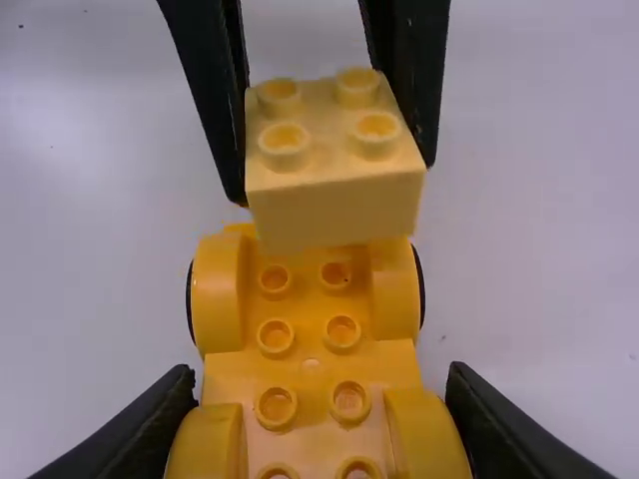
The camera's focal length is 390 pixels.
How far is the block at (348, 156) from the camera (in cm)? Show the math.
True size ≈ 3.1 cm
Opposite edges: (246, 171), (416, 147)
Size in pixels = √((416 - 246)² + (171 - 147)²) = 172 px
Depth = focal length · true size / size in pixels = 390 · 3.1 / 172 = 7.0 cm
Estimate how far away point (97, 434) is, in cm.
6.3
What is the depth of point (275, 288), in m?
0.10
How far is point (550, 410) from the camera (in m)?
0.10
